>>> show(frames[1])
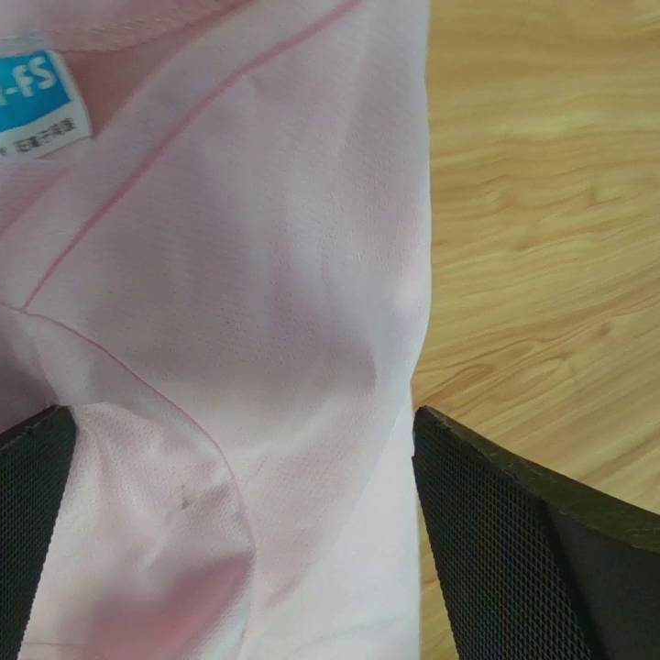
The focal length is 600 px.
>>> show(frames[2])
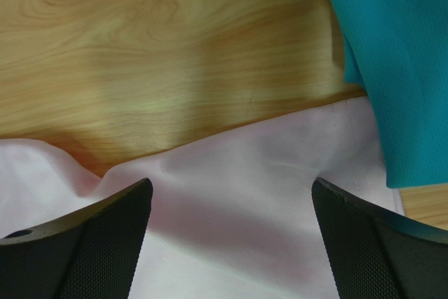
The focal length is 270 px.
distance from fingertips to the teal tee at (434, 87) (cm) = 10.3
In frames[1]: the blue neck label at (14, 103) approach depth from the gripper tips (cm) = 2.7
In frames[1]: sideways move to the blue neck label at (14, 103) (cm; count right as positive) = -4.4
